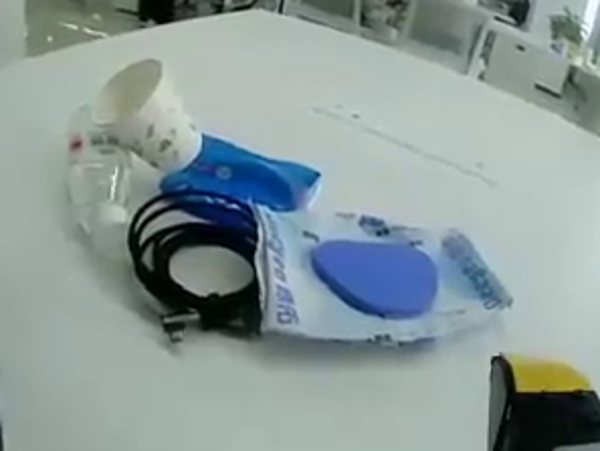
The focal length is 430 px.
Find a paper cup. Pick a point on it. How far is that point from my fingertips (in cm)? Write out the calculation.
Where the fingertips would meet: at (276, 355), depth ≈ 12.8 cm
Paper cup: at (138, 108), depth ≈ 31.3 cm
Forward = object depth - fingertip depth = 31.3 - 12.8 = 18.5 cm
Right of the fingertips ≈ -8.9 cm
Down from the fingertips ≈ -11.1 cm
Distance = sqrt(forward^2 + right^2 + down^2) = sqrt(18.5^2 + (-8.9)^2 + (-11.1)^2) = 23.3 cm
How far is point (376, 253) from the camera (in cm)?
32.2
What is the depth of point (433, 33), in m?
2.10
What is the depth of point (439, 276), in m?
0.32
